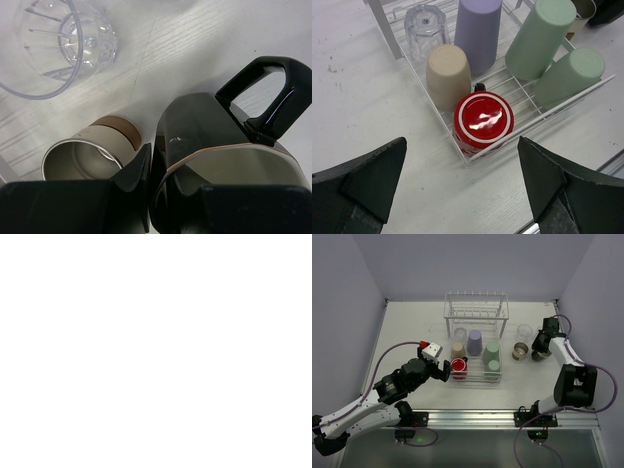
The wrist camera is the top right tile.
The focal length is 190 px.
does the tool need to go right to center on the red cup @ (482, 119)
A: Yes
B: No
A
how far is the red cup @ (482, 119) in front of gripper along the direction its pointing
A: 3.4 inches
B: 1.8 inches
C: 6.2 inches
A
